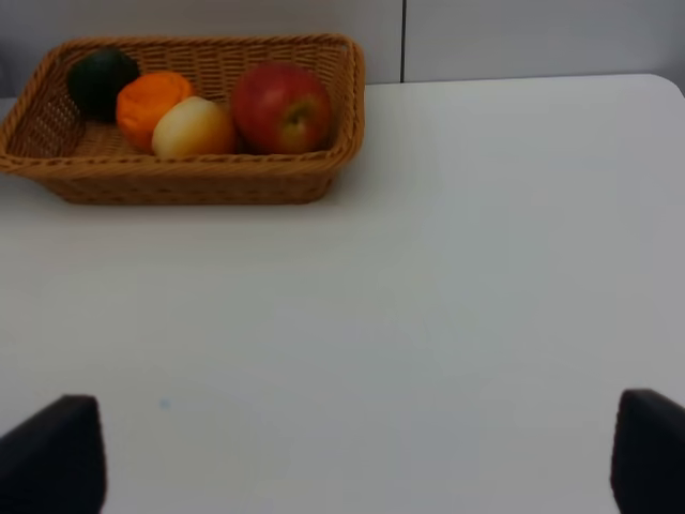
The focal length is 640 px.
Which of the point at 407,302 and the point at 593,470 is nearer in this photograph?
the point at 593,470

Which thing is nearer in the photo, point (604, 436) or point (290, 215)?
point (604, 436)

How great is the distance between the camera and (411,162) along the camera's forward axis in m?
0.597

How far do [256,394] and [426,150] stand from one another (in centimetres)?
29.6

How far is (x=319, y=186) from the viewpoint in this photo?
0.538 metres

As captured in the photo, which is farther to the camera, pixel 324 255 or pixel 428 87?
pixel 428 87

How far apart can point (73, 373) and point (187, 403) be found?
0.088 m

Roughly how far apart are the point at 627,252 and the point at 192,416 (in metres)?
0.351

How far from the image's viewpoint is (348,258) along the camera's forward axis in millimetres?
516

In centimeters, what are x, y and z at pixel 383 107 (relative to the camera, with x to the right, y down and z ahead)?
(4.3, -15.7, 66.0)

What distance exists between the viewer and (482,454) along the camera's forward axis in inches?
15.70

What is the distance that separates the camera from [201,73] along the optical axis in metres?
0.623

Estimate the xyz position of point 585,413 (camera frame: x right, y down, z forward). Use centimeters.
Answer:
(15.6, 9.7, 41.6)

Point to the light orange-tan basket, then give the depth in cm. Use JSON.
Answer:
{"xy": [194, 185], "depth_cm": 53.0}

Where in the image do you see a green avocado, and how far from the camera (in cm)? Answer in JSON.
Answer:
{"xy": [100, 78], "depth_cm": 59.4}

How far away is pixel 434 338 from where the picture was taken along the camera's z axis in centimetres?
45.9

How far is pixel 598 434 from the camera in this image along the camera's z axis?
40.6 cm

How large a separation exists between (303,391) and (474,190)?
246 millimetres

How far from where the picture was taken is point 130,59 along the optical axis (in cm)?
60.9
